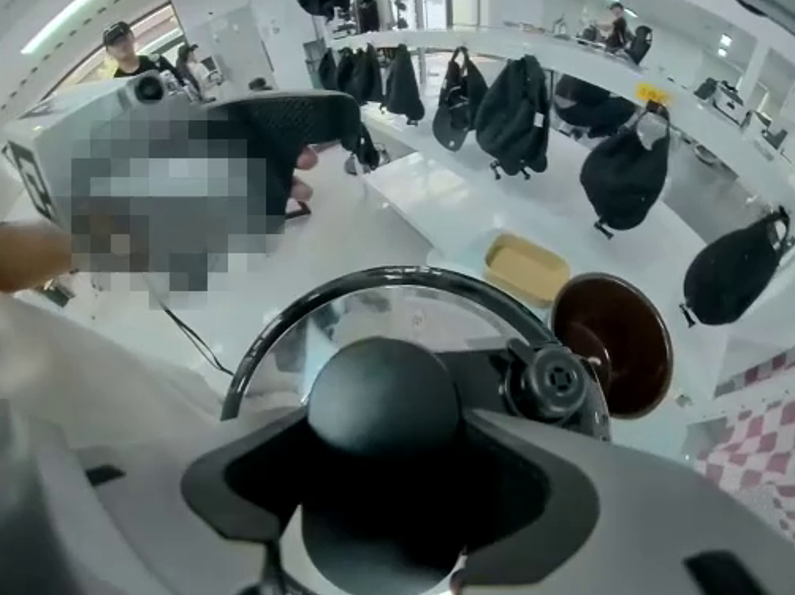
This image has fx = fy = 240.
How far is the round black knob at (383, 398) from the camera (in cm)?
10.1
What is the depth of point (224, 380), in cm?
109.7
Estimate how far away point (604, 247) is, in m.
0.480
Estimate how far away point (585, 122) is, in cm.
125.6
